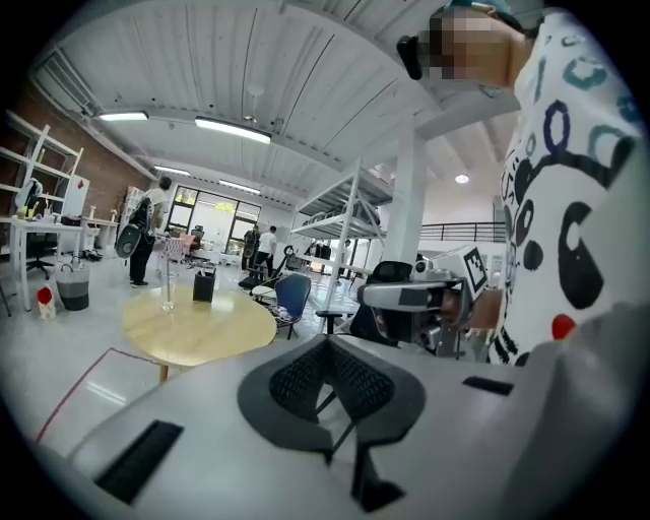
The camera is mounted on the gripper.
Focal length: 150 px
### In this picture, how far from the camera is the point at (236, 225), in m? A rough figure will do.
~5.09 m

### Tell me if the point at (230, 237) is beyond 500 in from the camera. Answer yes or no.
no

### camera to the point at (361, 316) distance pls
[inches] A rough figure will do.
~50 in

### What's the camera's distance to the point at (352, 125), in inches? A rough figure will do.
~70 in

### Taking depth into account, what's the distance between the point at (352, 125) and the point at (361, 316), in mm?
~2471 mm

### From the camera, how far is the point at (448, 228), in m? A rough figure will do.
~6.01 m

